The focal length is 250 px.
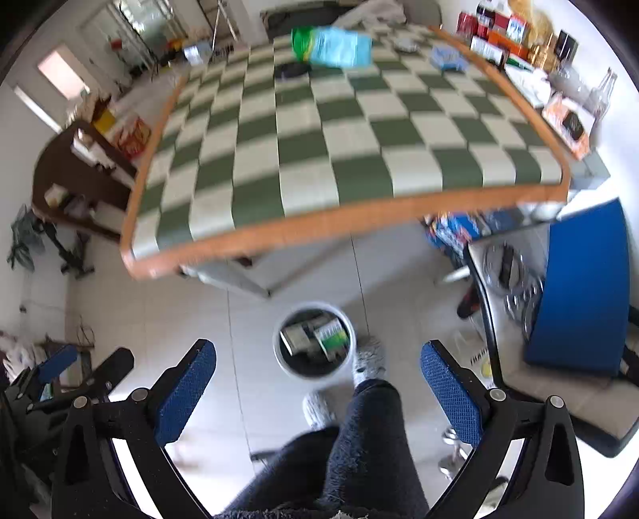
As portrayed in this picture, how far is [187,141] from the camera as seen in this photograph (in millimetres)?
398

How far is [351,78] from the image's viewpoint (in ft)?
1.243

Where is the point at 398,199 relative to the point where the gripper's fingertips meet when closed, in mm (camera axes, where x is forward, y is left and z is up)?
(181, -109, 136)

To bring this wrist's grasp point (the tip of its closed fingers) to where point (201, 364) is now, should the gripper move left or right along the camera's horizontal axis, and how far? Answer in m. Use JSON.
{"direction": "left", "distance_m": 0.053}

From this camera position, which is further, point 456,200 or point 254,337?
point 254,337

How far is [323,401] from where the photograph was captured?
84.2cm

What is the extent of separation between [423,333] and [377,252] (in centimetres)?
39.0

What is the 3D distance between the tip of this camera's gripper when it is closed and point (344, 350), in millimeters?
703

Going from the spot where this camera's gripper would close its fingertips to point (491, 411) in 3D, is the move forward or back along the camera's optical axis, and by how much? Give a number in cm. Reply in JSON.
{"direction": "back", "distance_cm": 7.0}

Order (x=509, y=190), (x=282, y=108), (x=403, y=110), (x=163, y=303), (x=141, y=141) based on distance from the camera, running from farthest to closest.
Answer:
(x=141, y=141), (x=163, y=303), (x=282, y=108), (x=403, y=110), (x=509, y=190)

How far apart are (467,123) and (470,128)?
0.046 feet

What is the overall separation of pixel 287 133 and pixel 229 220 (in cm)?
17.1

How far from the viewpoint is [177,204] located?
350 millimetres

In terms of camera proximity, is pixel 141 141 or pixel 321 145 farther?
pixel 141 141

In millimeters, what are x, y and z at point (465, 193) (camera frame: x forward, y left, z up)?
(303, -220, 117)

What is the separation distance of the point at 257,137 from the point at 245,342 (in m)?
0.864

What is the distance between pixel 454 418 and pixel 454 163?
33.9cm

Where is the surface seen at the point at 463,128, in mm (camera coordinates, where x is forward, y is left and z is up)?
(308, -247, 242)

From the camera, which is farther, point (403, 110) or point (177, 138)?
point (177, 138)

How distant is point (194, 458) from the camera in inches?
34.65

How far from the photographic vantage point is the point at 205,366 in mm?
100

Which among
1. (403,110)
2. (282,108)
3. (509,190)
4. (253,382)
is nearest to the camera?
(509,190)

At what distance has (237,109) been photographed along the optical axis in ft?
1.310

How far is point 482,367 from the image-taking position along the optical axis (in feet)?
2.416

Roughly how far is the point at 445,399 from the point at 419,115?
1.363ft

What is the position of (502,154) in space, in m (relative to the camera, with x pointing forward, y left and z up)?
(0.284, -0.305, 0.194)

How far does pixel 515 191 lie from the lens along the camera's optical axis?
0.967 ft
